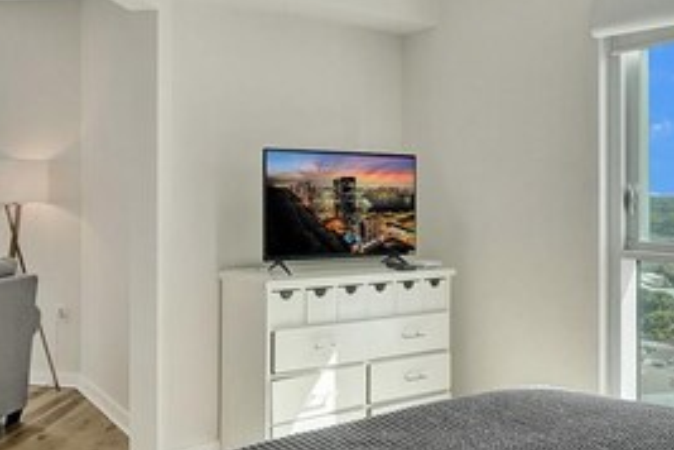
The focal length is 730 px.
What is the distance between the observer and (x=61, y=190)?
180 inches

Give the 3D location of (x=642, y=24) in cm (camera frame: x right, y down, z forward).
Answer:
(118, -79, 292)

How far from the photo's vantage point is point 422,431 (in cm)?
173

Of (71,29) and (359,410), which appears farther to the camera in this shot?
(71,29)

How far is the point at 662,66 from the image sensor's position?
3.03 m

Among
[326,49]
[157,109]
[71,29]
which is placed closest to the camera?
[157,109]

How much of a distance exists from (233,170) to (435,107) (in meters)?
1.16

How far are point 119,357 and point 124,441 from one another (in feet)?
1.79

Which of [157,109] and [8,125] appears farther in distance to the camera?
[8,125]

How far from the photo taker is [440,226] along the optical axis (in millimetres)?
3906

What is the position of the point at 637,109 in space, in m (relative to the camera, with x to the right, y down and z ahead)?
(1.24, -0.49, 3.12)

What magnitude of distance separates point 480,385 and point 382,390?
1.86 feet

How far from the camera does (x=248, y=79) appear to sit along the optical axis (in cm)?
352

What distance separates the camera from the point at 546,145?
335cm

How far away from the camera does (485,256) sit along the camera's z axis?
365 cm

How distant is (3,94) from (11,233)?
0.95 meters

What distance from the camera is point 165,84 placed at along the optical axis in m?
3.18

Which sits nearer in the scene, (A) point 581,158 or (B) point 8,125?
(A) point 581,158

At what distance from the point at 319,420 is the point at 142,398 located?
796mm

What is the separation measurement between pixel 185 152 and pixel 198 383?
1.07 metres

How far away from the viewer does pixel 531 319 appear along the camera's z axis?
3.45m

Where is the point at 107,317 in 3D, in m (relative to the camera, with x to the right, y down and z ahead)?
(-1.38, 0.55, 4.26)

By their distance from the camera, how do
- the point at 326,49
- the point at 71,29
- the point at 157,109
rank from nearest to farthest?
the point at 157,109, the point at 326,49, the point at 71,29
